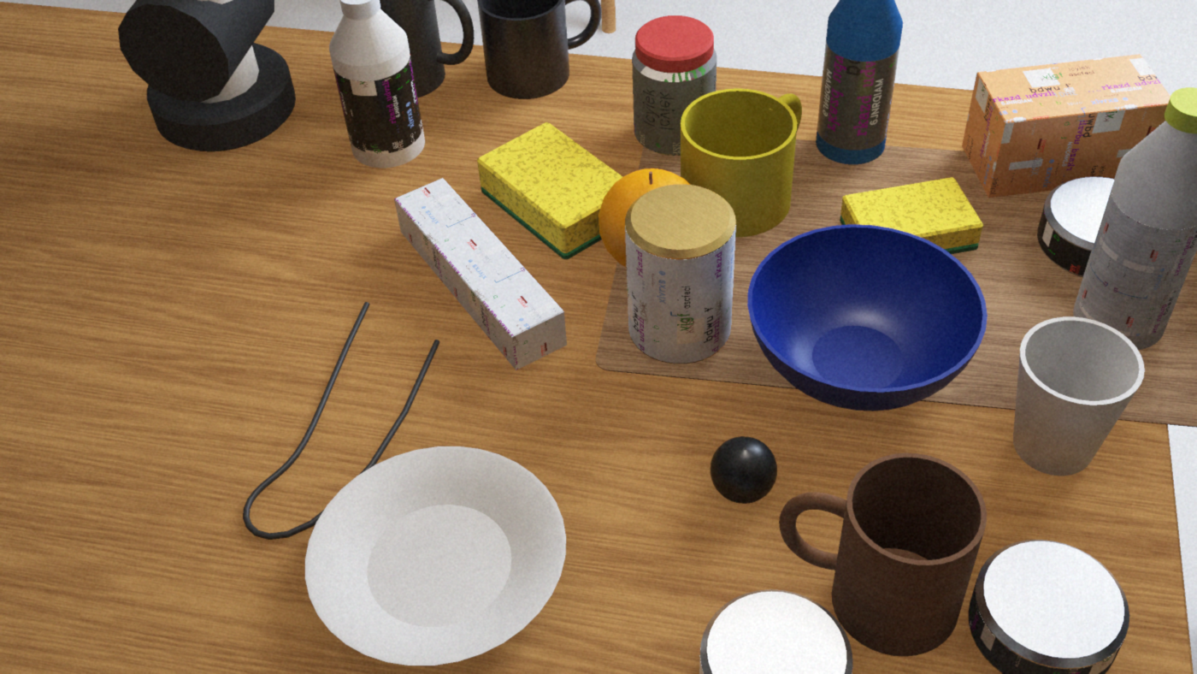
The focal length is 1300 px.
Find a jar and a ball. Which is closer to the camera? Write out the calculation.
Jar: at (669, 78), depth ≈ 102.4 cm
Ball: at (743, 470), depth ≈ 81.0 cm
Compare the depths: 81.0 < 102.4
Closer to the camera: ball
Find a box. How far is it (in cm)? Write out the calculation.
Pixel: (1059, 121)
Opposite edges: (1059, 62), (1072, 180)
Span in pixels = √((1072 - 1059)² + (180 - 62)²) = 119 px
True span ≈ 9.2 cm
Distance from the camera = focal length × true span / span in pixels = 1300 × 9.2 / 119 = 100.5 cm
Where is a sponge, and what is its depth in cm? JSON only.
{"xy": [919, 213], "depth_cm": 98.3}
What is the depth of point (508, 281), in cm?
93.8
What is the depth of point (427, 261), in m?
1.002
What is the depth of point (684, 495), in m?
0.845
